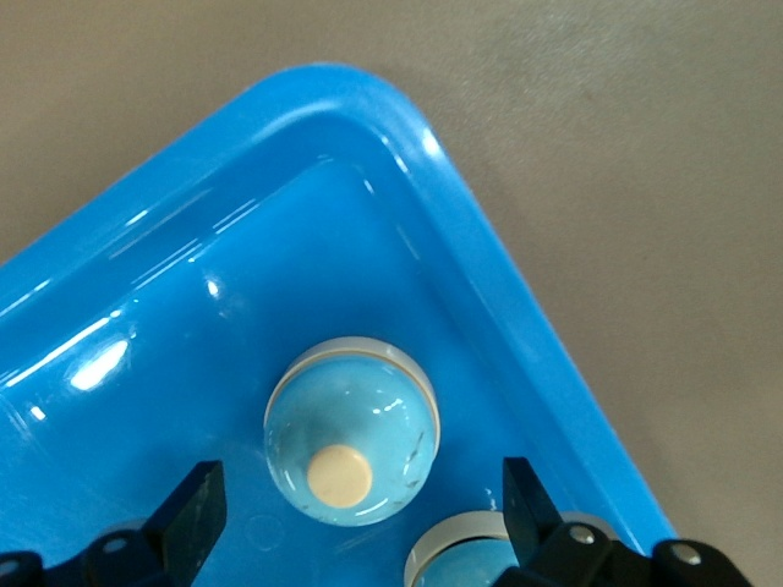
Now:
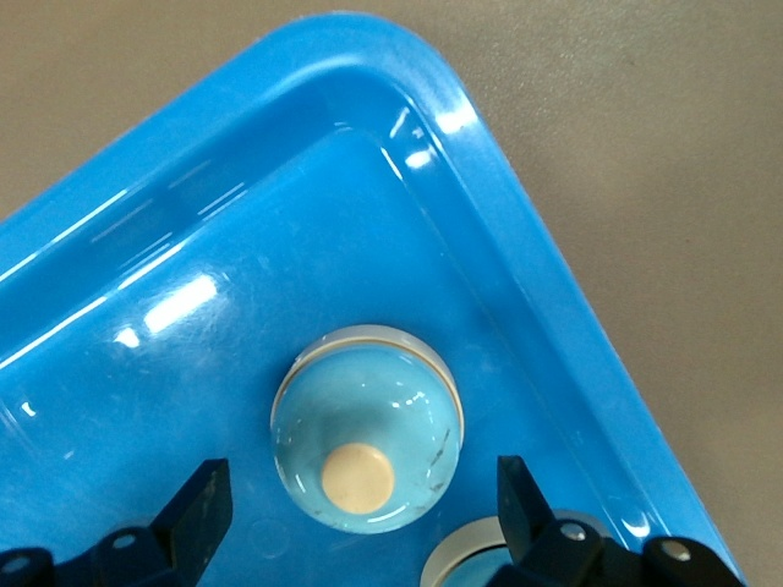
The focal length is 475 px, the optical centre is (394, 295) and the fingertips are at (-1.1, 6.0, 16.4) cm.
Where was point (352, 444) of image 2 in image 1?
[335, 446]
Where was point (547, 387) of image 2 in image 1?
[515, 392]
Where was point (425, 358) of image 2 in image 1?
[403, 367]
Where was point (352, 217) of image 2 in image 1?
[338, 239]
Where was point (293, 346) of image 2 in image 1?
[286, 355]
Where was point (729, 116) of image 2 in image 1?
[680, 145]
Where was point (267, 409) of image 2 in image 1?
[262, 412]
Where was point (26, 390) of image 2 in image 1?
[42, 398]
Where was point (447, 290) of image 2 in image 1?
[424, 304]
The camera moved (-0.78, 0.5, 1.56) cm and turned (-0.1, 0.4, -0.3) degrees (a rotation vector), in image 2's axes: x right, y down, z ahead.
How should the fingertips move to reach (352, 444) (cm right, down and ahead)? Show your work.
In image 1: (335, 446)
Lens distortion: small
Corrected for the turn = (335, 446) rotated by (0.1, -0.4, 0.3) degrees = (331, 445)
Shift in x = 331 - 352 = -21 px
Pixels from centre = 331 - 394 = -63 px
Depth = (focal length * move right - pixels from centre * move ahead) / shift = (475 * (-0.78) - (-63) * 1.56) / (-21) = (-370.5 - (-98.28)) / (-21) = -272.22 / (-21) = 13.0 cm
Right of the camera = (x - centre x) * depth / focal length = (352 - 394) * 13.0 / 475 = -1.1 cm
Down from the camera = (y - centre y) * depth / focal length = (444 - 295) * 13.0 / 475 = 4.1 cm
Offset = (right, down, depth) - fingertips = (-1.1, 4.1, 13.0) - (-1.1, 6.0, 16.4) = (0.0, -1.9, -3.4) cm
Would the fingertips close on that exact spot? no
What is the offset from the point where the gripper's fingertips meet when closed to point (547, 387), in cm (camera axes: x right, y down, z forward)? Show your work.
In image 1: (515, 392)
Lens distortion: small
Corrected for the turn = (515, 392) rotated by (0.1, -0.4, 0.3) degrees = (511, 392)
Shift in x = 511 - 547 = -36 px
Pixels from centre = 511 - 394 = 117 px
Depth = (focal length * move right - pixels from centre * move ahead) / shift = (475 * (-0.78) - 117 * 1.56) / (-36) = (-370.5 - 182.52) / (-36) = -553.02 / (-36) = 15.4 cm
Right of the camera = (x - centre x) * depth / focal length = (547 - 394) * 15.4 / 475 = 5.0 cm
Down from the camera = (y - centre y) * depth / focal length = (387 - 295) * 15.4 / 475 = 3.0 cm
Offset = (right, down, depth) - fingertips = (5.0, 3.0, 15.4) - (-1.1, 6.0, 16.4) = (6.1, -3.0, -1.0) cm
Would the fingertips close on that exact spot? no
